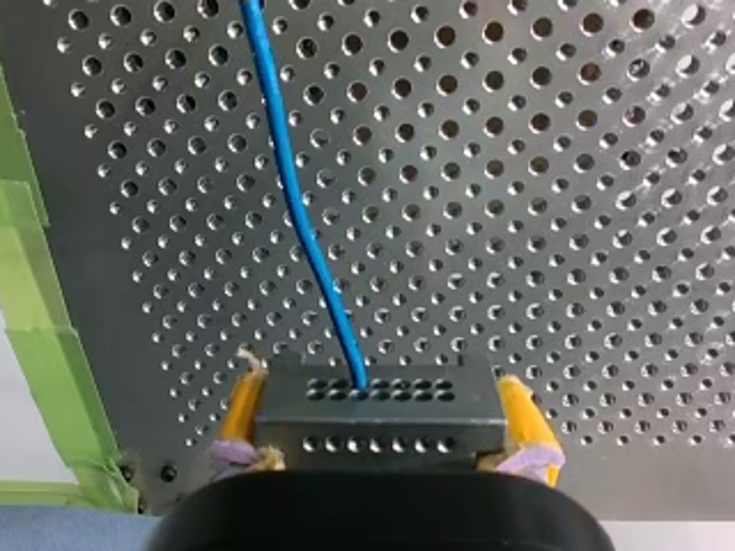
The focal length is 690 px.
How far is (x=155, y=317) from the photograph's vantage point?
0.388 m

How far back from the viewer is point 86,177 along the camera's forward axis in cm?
34.9

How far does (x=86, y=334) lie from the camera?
40.0 centimetres

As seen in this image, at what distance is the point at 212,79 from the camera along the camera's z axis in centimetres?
31.7

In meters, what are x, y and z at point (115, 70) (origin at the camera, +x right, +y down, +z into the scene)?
(-0.115, -0.094, 0.320)

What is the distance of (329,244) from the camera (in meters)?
0.352

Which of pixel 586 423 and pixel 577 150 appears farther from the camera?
pixel 586 423

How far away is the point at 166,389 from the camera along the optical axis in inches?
16.28

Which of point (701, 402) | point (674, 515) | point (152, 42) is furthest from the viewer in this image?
point (674, 515)

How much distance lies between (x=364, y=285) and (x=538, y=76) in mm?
133

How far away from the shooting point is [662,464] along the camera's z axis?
401 millimetres

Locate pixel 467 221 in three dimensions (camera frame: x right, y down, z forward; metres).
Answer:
(0.049, -0.026, 0.339)

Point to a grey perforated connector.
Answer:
(382, 418)

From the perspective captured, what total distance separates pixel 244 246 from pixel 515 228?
0.138 m

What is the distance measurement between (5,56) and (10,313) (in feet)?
0.487

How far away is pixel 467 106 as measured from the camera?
1.031 feet

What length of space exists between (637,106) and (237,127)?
0.180m
